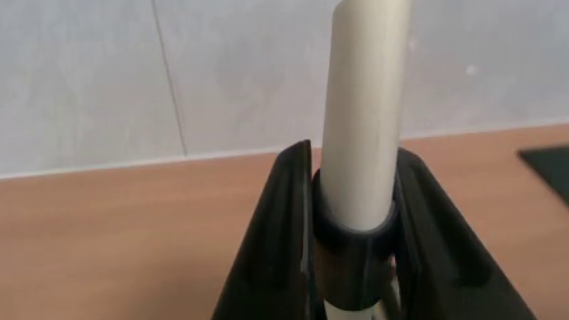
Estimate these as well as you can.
What depth does the camera see the surface at <208, 206> at, in cm?
56.9
Tell me how far into the scene the surface at <156, 224> sits, measured from the camera. [cm]
53.7
For the log: distance between the surface at <116, 13> and the surface at <548, 11>, in cm?
61.5
Estimate the real-world distance between the surface at <28, 249> and the surface at <84, 132>. [cm]
23.0
Farther one, the surface at <84, 132> or the surface at <116, 13>?
surface at <84, 132>
In terms of depth, which comes first from the camera: the surface at <548, 11> or the surface at <28, 249>?
surface at <28, 249>
